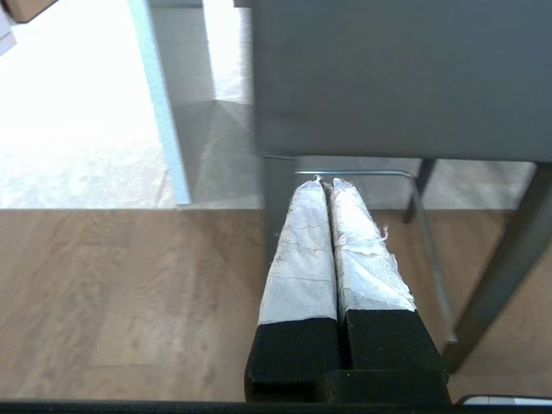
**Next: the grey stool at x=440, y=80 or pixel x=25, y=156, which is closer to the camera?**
The grey stool at x=440, y=80

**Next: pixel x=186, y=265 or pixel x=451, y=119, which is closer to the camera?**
Pixel x=451, y=119

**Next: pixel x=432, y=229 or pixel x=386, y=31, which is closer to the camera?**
Pixel x=386, y=31

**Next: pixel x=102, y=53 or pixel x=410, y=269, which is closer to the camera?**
Pixel x=410, y=269

